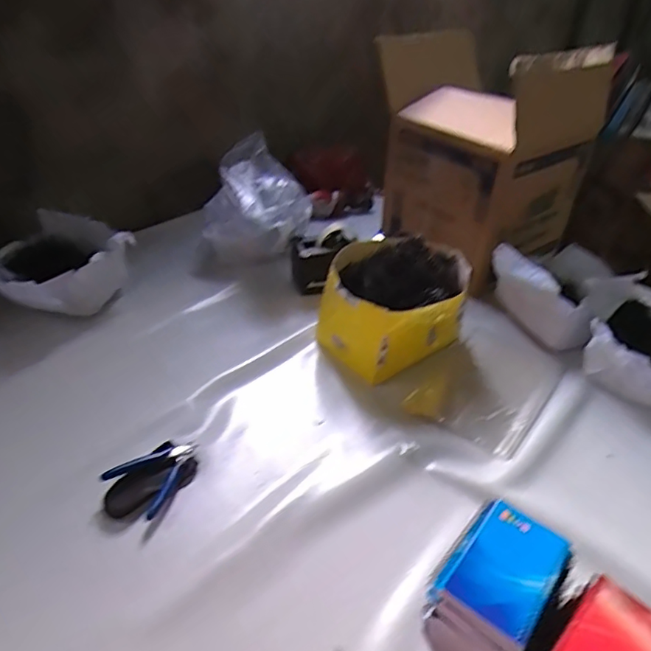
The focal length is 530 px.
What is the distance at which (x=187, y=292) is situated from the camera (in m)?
1.000

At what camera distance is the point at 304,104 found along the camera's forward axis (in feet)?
4.677

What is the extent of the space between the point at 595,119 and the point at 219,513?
918mm

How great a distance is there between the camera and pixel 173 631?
523mm

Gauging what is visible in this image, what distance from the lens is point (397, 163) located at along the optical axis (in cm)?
104.3

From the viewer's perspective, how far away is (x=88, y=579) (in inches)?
22.67

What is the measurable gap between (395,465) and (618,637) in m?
0.297

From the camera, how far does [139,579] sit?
566 millimetres

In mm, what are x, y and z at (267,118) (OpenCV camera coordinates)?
(-147, -528, 1343)

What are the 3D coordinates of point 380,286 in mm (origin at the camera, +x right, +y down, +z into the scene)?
(87, -62, 838)

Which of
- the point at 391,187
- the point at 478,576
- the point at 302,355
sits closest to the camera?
the point at 478,576

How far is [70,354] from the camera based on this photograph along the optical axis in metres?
0.879

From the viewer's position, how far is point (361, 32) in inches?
57.84

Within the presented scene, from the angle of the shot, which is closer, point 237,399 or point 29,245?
point 237,399

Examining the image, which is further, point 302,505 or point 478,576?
point 302,505

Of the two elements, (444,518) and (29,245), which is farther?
(29,245)

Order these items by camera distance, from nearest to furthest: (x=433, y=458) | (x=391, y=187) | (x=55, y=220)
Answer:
(x=433, y=458)
(x=55, y=220)
(x=391, y=187)

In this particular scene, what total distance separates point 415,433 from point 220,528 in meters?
0.297

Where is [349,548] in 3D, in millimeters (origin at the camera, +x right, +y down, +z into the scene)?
(27, 255, 603)

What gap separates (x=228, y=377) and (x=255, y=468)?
7.11 inches

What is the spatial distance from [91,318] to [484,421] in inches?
26.53

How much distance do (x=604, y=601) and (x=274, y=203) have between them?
0.746 m

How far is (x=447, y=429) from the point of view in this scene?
76.0 cm
